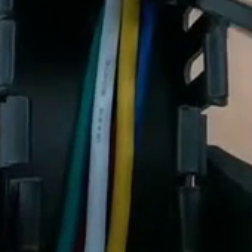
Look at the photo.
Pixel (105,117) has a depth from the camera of 91 mm.
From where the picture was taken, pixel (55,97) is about 96 mm away.
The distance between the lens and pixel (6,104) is 88 mm.
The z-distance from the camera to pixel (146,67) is 97 mm.
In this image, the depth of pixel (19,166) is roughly 91 mm.
